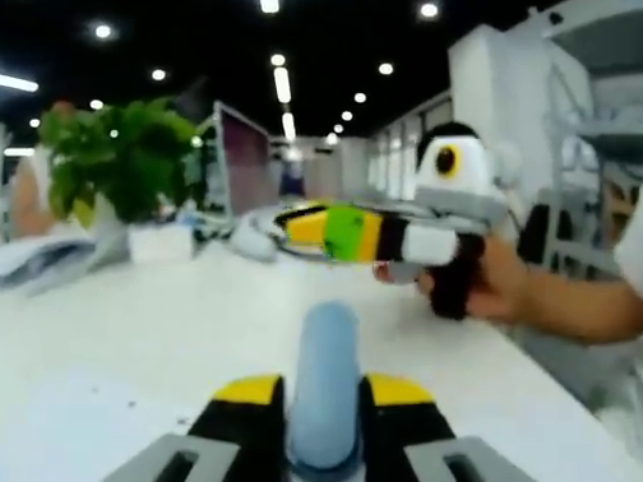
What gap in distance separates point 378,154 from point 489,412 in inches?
252.94

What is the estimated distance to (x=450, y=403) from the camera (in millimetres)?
112

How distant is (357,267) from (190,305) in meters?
0.213

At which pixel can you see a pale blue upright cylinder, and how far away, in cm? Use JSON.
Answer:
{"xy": [325, 381], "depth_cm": 7.7}

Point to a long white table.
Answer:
(65, 381)

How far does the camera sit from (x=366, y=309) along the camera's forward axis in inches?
9.08

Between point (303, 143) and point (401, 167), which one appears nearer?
point (401, 167)

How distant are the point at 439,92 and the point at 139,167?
4.883m

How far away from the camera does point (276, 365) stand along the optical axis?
0.150 m

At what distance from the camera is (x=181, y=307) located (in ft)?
0.714

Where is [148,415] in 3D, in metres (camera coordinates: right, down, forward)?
(-0.087, 0.084, 0.094)

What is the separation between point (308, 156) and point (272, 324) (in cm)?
668.1

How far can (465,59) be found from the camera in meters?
2.059

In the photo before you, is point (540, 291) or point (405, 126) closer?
point (540, 291)

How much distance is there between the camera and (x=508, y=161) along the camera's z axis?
178 millimetres

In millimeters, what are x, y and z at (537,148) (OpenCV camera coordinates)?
(1783, -798, 1644)

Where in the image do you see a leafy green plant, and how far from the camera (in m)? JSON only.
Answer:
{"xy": [116, 158], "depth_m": 0.279}

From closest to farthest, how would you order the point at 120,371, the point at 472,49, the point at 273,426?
the point at 273,426
the point at 120,371
the point at 472,49

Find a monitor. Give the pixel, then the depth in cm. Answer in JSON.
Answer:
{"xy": [244, 158], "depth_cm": 56.1}

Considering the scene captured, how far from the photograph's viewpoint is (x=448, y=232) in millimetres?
156

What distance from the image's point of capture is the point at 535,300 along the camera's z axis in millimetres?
179
